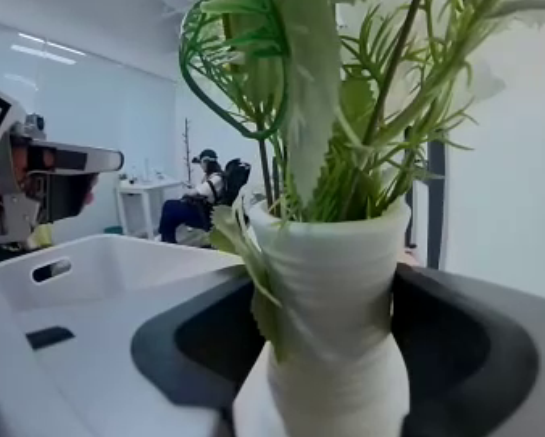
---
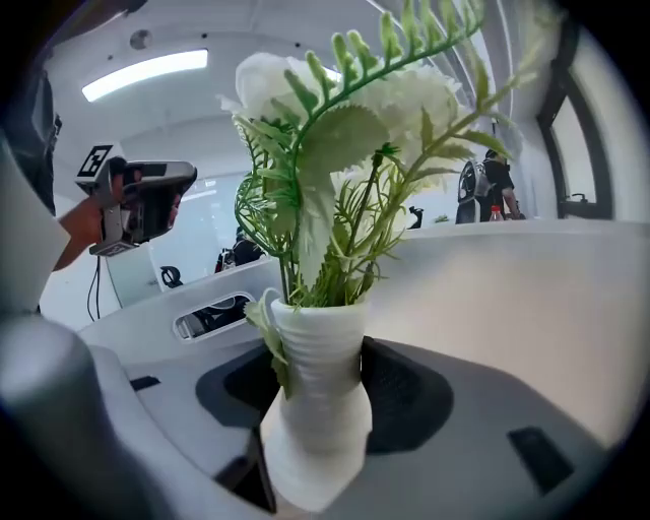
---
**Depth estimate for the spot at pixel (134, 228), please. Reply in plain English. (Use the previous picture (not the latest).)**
Close to 3.30 m.

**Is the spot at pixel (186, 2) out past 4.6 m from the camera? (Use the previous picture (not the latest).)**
no

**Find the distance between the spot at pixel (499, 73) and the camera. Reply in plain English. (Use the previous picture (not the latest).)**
Approximately 0.51 m.

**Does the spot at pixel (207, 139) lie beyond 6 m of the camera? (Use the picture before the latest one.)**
no

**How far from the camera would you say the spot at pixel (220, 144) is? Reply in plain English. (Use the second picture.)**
1.88 m or so.

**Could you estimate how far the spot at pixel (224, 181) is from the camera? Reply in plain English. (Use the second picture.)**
That's 2.09 m.

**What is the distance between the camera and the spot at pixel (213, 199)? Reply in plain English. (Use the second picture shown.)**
2.06 m.

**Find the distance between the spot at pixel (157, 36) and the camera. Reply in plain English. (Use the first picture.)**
That's 2.96 m.

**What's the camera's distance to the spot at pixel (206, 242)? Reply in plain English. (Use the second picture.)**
2.08 m or so.

